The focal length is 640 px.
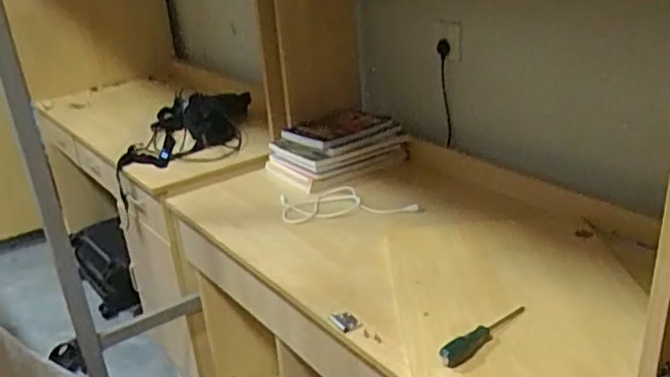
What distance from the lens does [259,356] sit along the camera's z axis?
1731mm

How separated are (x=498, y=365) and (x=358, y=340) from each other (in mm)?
216

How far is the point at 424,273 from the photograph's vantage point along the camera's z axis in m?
1.086

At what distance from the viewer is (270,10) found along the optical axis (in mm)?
1754

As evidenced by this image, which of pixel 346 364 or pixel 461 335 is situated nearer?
pixel 461 335

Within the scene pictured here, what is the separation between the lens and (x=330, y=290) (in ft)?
3.577

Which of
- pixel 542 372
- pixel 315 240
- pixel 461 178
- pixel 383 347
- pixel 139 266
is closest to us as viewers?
pixel 542 372

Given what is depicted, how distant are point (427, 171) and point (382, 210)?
0.659 feet

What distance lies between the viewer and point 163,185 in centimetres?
164.1

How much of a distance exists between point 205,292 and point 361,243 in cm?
59.0

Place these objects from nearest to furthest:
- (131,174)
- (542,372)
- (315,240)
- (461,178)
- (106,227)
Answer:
(542,372)
(315,240)
(461,178)
(131,174)
(106,227)

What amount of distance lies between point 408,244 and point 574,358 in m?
0.407

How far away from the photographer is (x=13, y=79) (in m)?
1.311

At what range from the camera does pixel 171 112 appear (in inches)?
79.20

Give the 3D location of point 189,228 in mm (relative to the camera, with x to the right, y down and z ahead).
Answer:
(-325, 89, 1428)

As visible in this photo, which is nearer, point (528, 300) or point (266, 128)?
point (528, 300)

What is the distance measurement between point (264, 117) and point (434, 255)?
3.171 feet

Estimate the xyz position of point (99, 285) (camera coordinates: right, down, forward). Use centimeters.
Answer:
(-86.4, 35.8, 234.3)

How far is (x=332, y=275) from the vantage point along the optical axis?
44.74 inches

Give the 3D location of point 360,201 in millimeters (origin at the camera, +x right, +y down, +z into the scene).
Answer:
(56, 28, 1394)

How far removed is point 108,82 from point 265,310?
1682 mm

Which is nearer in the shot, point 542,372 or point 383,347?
point 542,372

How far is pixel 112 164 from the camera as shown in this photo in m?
1.882
